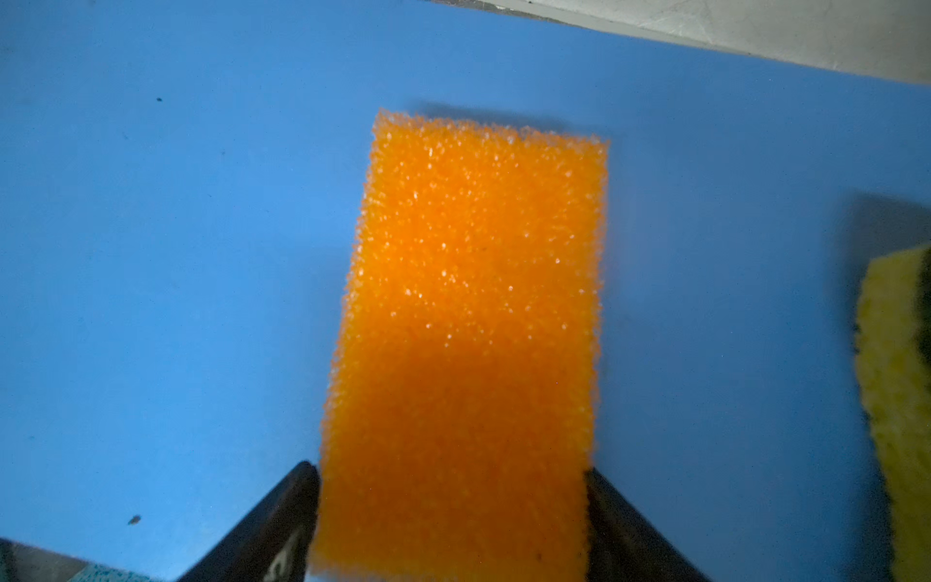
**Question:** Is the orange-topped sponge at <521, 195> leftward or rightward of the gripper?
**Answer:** right

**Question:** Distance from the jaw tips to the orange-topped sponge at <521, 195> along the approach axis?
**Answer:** about 1.2 inches

